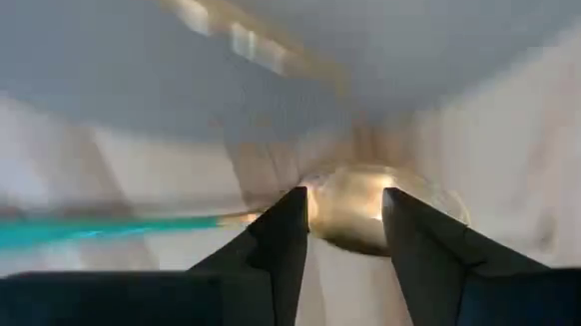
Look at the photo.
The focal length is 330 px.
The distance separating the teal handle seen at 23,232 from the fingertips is 13 cm.
